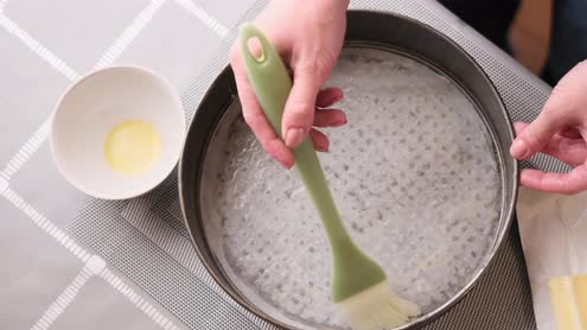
Q: Would you say the green silicone brush handle is behind the round metal cake pan, depth-wise, from the camera's view? Format: JSON
A: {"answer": false}
Q: What's the z-distance of the small white ceramic bowl near 106,113 from the camera in m? A rough figure will do. Format: JSON
A: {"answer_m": 0.79}
Q: Measure how far the round metal cake pan near 355,37 and the surface at 501,281 are from each other. Answer in m. A rough figure will do. Format: JSON
A: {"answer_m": 0.21}
Q: Next, the distance between the melted butter in bowl near 132,147 and the surface at 238,322. Answer in m. A rough figure will do. Format: JSON
A: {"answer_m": 0.15}
Q: Work out how far the melted butter in bowl near 132,147 is from the camera's viewpoint. Answer in m. A rough figure will do. Format: JSON
A: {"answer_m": 0.78}
Q: how far between the small white ceramic bowl near 106,113 and the green silicone brush handle near 273,107
Answer in m. A rough figure will do. Format: JSON
A: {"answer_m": 0.19}
